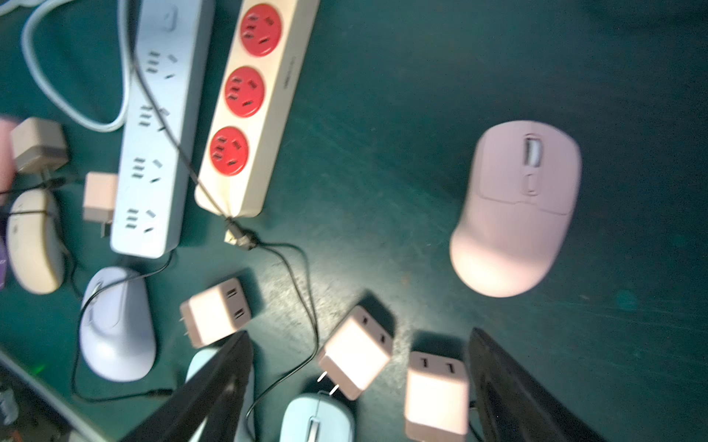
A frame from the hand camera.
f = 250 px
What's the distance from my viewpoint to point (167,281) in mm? about 252 millimeters
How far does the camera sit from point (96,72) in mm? about 270 millimeters
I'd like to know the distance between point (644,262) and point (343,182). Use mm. about 211 millimeters
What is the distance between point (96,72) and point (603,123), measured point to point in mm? about 469 millimeters
